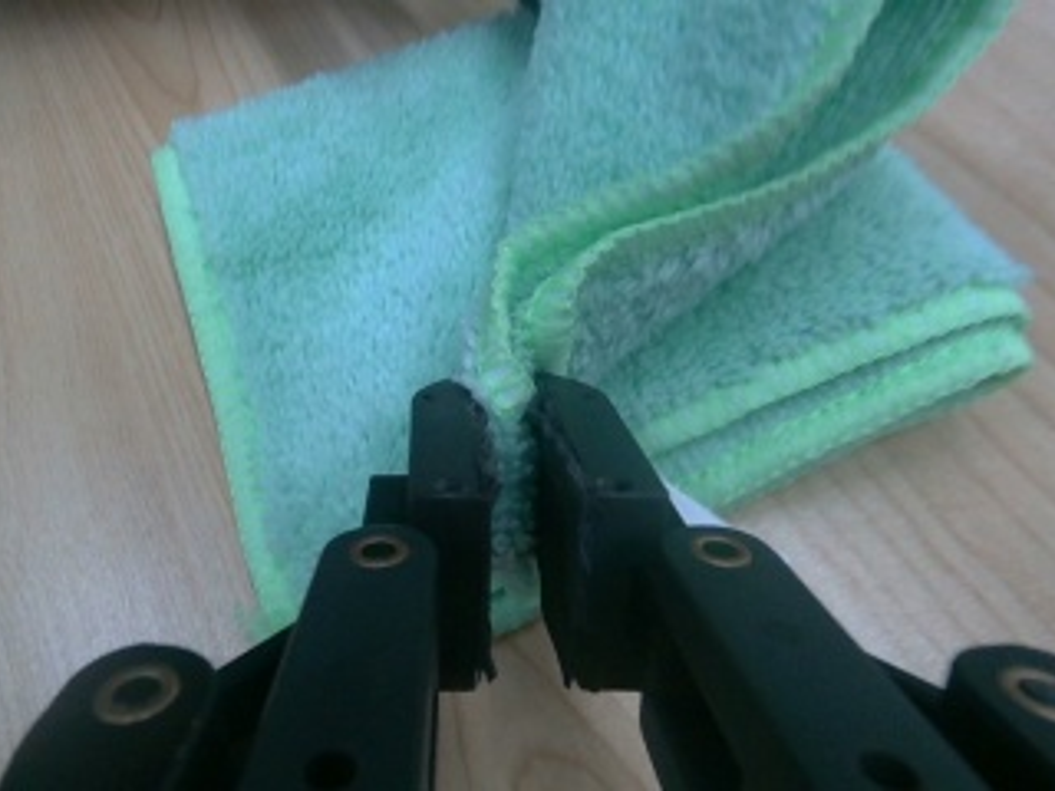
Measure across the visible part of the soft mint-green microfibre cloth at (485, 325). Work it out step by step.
True size ≈ 12.3 cm
Edge pixels: (213, 391), (953, 212)
Size in pixels = √((953 - 213)² + (391 - 212)²) = 761 px
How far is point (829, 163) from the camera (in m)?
0.10
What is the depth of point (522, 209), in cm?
11.1
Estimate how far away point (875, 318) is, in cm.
9.5
